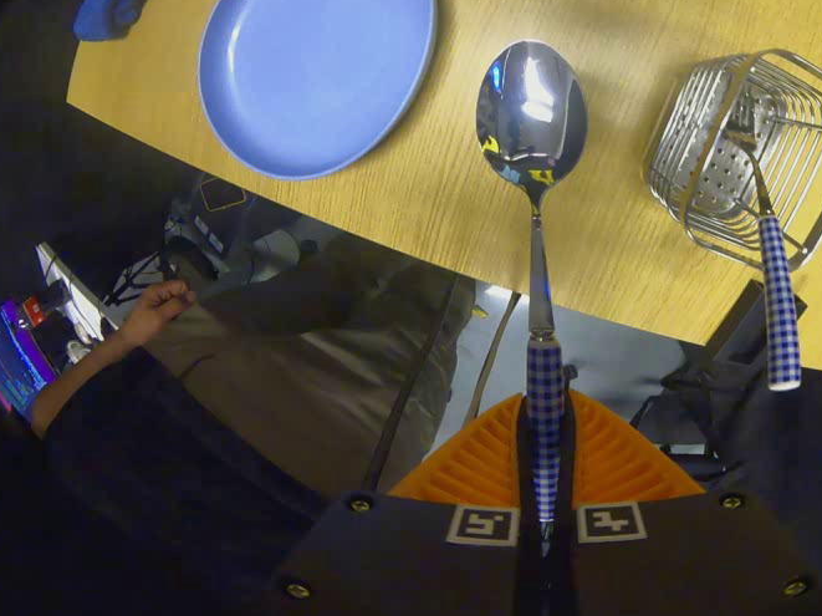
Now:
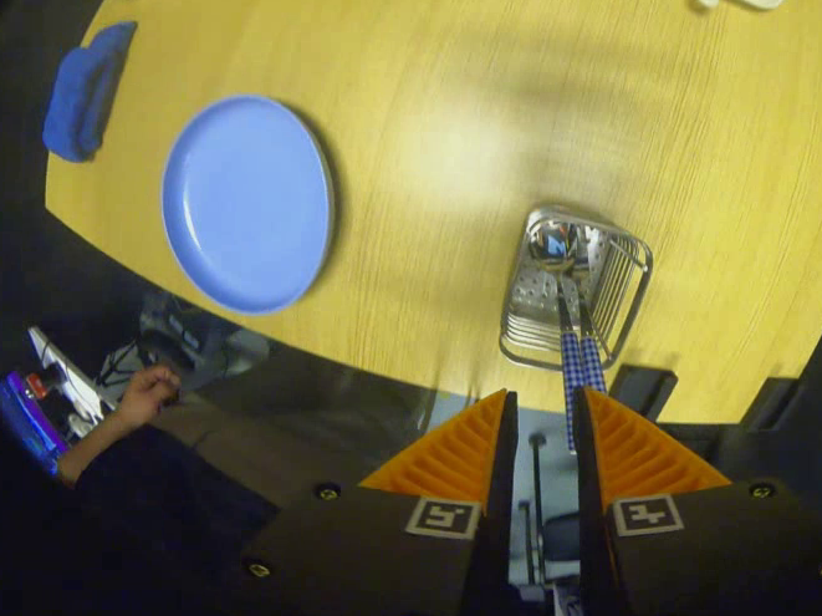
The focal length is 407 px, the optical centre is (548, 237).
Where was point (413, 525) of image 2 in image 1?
on the gripper
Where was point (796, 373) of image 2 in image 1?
out of view
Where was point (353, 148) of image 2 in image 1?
out of view
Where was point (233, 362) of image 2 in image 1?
[259, 269]
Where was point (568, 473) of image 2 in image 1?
hidden
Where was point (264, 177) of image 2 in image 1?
[340, 18]
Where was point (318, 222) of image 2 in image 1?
[407, 66]
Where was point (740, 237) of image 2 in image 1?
out of view
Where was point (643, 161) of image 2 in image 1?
[806, 49]
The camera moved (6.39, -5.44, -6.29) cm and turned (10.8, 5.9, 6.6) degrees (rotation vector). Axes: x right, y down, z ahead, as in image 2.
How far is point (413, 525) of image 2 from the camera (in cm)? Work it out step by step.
Match in image 1: it moves with the camera, so can't triangulate
Depth ≈ 6.0 cm
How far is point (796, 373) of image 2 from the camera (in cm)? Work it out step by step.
Match in image 1: out of view, so can't triangulate
Depth ≈ 38.0 cm
